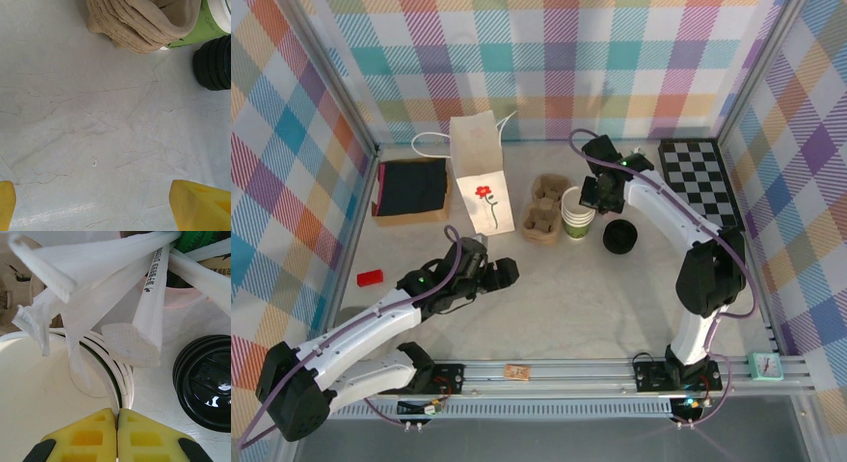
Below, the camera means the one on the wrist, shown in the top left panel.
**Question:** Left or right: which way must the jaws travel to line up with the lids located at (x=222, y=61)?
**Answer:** right

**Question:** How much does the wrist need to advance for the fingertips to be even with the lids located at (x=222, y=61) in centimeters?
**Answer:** 23.3 cm

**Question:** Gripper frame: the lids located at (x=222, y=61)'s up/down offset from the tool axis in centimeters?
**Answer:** up 2.2 cm

